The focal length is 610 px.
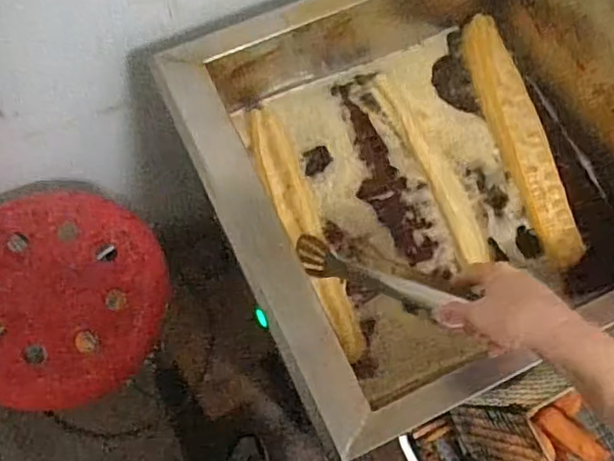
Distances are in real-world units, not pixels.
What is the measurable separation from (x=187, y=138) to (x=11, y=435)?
0.67 metres

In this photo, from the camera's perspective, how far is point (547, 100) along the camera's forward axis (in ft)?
2.61

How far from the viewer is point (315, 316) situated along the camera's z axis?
572 mm

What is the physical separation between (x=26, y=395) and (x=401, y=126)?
0.56 m

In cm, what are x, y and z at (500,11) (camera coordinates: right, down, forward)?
(25.7, -28.9, 80.7)

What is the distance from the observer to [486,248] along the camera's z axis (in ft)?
2.40

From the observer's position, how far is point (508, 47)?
0.81 m

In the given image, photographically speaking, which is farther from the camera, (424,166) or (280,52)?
(424,166)

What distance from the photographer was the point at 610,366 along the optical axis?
0.41 metres

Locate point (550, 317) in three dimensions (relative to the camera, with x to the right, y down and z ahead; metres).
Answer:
(0.178, 0.063, 0.447)

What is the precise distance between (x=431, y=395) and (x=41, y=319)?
0.48 m

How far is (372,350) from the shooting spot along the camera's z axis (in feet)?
2.30

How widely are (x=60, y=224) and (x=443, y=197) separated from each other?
0.49 meters

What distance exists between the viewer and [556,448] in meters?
0.75

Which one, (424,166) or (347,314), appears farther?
(424,166)

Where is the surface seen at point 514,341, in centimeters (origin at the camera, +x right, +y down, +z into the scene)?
(15.7, 8.4, 46.2)

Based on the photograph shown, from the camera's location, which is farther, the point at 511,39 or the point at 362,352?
the point at 511,39

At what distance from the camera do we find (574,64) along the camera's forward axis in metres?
0.72

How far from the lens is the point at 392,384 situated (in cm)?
68.9

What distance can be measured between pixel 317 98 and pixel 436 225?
22.2cm

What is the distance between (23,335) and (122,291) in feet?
0.41
